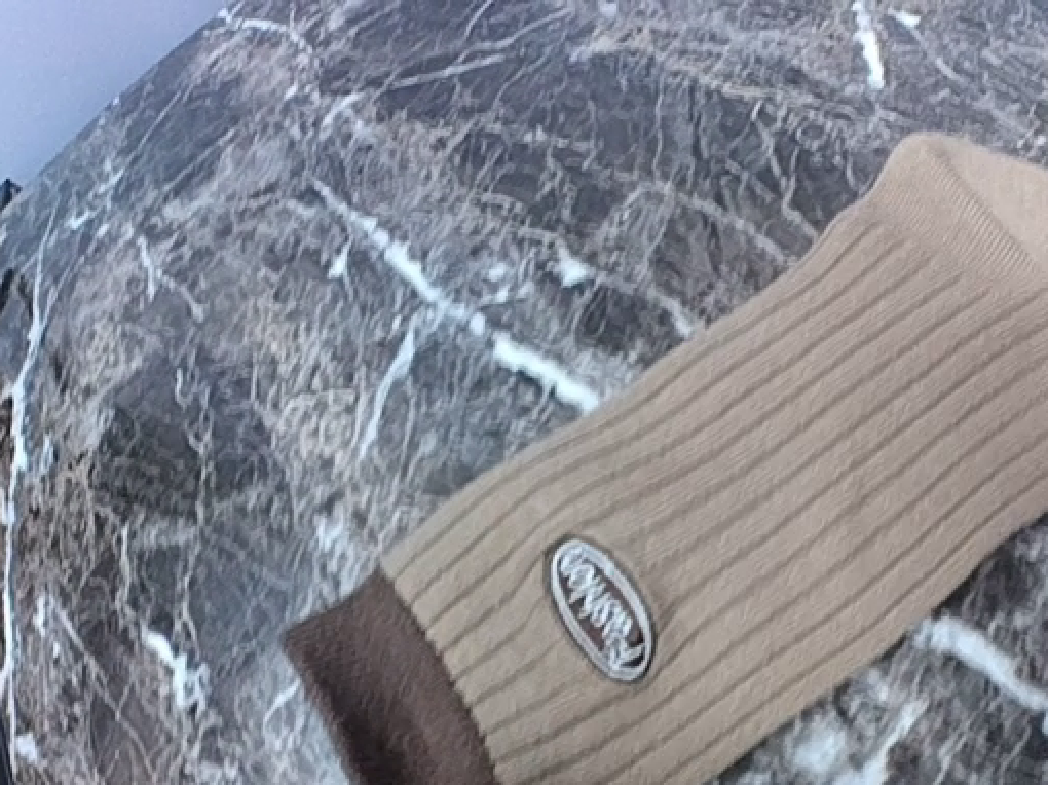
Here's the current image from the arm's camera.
Question: I'd like the distance from the camera to the oval label. Measure in centimeters. Number only.
Answer: 12.6

Question: I'd like the distance from the camera to the tan sock. Measure in centimeters. Number only.
Answer: 12.4

Question: What is the true length of the oval label, not its size in pixels? Measure in centimeters. Number only.
Answer: 2.9

